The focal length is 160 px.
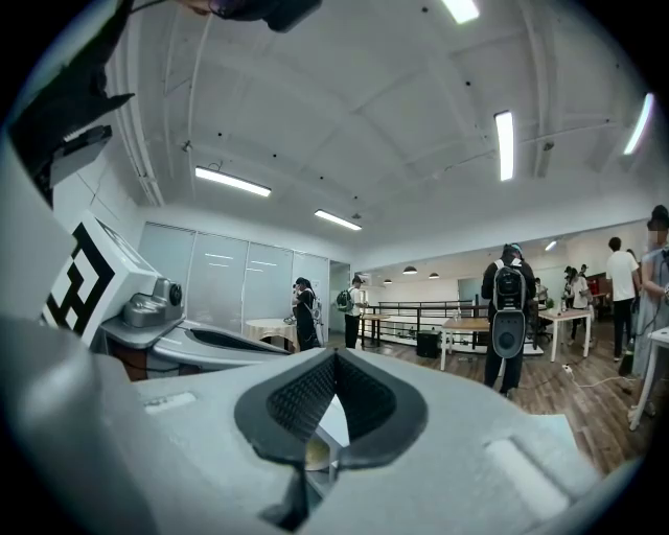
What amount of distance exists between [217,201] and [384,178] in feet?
11.816

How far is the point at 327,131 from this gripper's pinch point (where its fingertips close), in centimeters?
296.9

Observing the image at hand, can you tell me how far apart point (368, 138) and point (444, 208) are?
2386mm

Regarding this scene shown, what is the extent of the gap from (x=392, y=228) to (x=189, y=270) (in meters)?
4.826

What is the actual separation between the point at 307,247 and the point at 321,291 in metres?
1.219

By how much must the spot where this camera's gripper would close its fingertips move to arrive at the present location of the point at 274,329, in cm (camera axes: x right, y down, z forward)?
(-94.3, 87.9, 211.6)

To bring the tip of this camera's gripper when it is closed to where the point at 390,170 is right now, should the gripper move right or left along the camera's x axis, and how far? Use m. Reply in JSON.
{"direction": "right", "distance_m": 1.086}

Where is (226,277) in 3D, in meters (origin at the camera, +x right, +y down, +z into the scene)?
(-2.179, 0.174, 2.737)

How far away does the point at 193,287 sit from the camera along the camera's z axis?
2.303 metres

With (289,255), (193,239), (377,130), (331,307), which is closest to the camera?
(377,130)

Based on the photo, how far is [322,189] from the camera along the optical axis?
327.8 centimetres

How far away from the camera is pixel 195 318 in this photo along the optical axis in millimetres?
2250

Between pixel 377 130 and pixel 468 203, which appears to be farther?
pixel 468 203

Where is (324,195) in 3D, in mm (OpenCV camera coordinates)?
(-281, -1677, 3429)

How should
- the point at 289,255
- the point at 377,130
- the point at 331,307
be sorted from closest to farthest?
the point at 377,130
the point at 289,255
the point at 331,307

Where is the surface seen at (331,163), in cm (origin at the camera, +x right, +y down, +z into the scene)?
(-9.4, -202.6, 270.3)

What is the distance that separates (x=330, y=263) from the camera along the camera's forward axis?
4.657 meters

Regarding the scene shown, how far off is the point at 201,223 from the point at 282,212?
189.4 cm

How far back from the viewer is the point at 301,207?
3.885 metres

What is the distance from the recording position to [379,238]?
4.468 meters

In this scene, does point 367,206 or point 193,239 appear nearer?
point 193,239

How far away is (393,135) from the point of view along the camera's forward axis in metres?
2.016

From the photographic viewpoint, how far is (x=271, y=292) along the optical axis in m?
3.293

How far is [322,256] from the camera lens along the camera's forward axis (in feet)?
14.208

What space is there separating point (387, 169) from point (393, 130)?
34.79 inches

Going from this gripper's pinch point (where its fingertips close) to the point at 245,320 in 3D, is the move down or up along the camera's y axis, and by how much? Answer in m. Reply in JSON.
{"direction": "down", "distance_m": 0.990}

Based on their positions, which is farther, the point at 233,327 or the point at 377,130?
the point at 233,327
